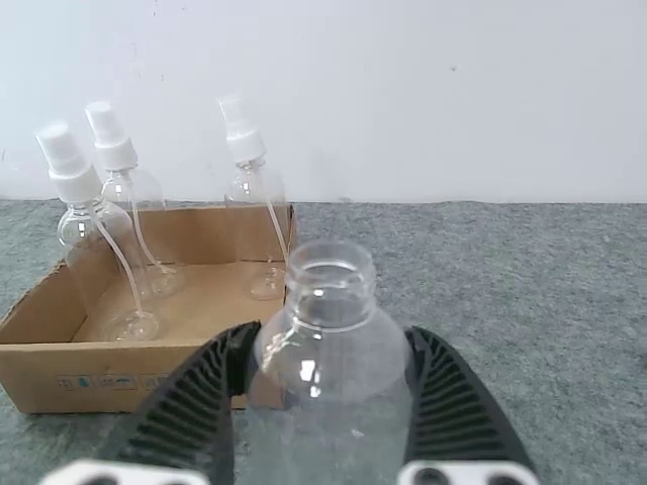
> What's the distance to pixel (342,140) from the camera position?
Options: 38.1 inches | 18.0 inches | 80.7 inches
18.0 inches
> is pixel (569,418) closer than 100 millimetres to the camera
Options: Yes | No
No
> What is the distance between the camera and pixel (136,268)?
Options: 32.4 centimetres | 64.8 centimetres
32.4 centimetres
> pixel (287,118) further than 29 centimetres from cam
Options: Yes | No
Yes
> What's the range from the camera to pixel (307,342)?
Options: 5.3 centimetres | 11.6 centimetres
11.6 centimetres
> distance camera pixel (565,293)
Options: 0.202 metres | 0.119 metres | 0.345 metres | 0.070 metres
0.345 metres
